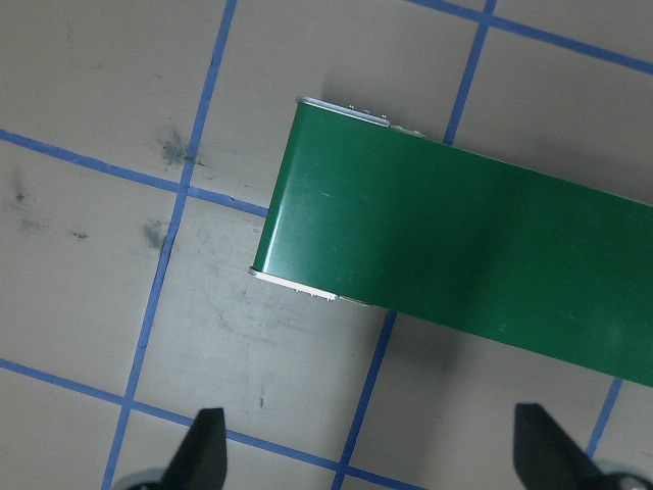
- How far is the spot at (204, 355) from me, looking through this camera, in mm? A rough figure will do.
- 498 mm
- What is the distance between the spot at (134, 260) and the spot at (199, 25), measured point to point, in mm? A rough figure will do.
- 247 mm
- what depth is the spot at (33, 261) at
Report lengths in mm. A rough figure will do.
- 495 mm
